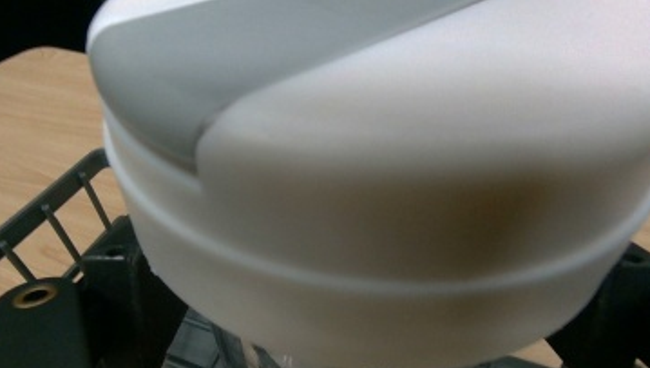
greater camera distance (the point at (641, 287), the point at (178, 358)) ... point at (178, 358)
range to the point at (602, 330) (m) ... 0.07
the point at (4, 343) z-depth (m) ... 0.05
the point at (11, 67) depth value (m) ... 0.44
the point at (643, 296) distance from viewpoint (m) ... 0.07
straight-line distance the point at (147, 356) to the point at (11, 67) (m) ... 0.52
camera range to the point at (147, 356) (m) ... 0.07
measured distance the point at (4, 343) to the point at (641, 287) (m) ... 0.10
